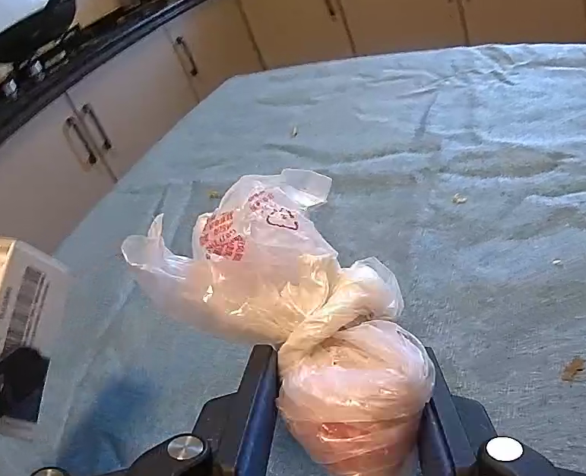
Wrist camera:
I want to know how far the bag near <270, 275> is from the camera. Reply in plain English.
12.6 cm.
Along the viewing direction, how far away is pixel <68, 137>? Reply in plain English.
I'd say 97.8 cm.
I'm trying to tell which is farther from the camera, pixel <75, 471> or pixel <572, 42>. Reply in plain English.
Looks like pixel <572, 42>.
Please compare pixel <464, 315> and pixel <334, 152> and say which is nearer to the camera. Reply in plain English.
The closer one is pixel <464, 315>.
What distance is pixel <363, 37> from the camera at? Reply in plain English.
I'd estimate 135.9 cm.
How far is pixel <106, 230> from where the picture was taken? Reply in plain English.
Roughly 36.6 cm.
